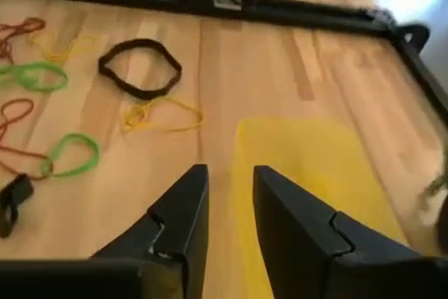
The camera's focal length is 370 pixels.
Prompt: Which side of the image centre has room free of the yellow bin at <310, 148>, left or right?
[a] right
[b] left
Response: b

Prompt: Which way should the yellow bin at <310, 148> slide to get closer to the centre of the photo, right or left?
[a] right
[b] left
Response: b

